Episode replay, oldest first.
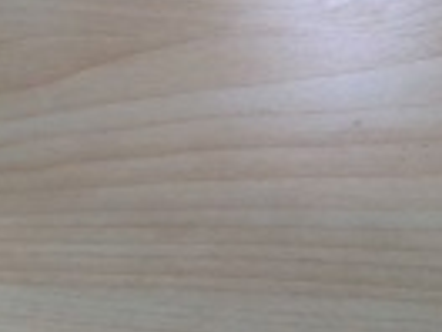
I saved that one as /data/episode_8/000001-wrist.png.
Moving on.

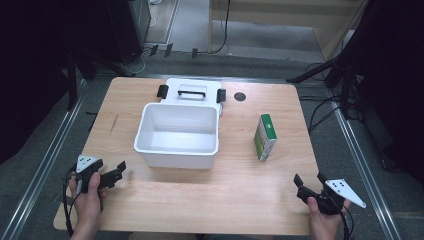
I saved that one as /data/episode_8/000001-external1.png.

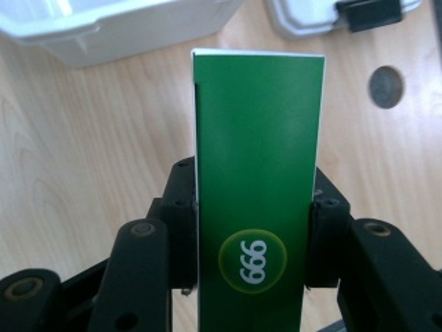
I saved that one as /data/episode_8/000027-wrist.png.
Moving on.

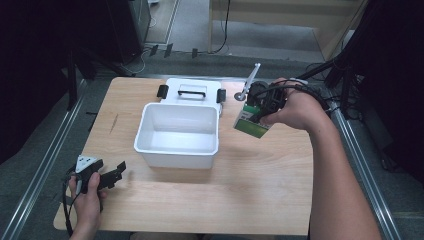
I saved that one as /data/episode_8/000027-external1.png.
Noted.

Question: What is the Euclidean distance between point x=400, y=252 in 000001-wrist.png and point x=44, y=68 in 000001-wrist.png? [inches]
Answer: 4

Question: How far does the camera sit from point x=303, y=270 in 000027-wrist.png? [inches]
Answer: 3

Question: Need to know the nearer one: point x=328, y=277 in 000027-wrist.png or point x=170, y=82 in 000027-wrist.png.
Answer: point x=328, y=277 in 000027-wrist.png

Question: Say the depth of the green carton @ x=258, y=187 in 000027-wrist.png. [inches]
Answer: 3

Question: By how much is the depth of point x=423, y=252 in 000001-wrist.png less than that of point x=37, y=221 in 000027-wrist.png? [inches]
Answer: 5

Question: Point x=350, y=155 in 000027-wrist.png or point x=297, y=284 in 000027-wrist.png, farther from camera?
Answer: point x=350, y=155 in 000027-wrist.png

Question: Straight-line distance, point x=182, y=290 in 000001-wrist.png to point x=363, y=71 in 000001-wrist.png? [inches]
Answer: 3

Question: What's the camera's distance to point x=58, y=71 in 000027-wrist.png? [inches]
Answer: 11

